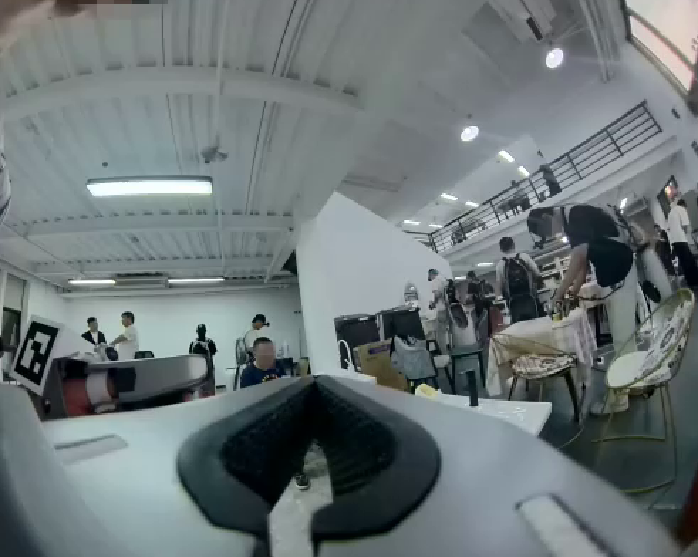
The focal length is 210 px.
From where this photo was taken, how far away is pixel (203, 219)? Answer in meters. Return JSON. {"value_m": 2.320}
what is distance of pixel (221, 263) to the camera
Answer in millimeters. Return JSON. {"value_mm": 3821}
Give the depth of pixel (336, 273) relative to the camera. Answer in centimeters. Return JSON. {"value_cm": 332.1}
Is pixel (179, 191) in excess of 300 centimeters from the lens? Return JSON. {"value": false}
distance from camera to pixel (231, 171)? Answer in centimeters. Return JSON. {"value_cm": 178.3}
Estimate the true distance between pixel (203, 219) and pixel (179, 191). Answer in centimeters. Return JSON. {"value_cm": 98.7}
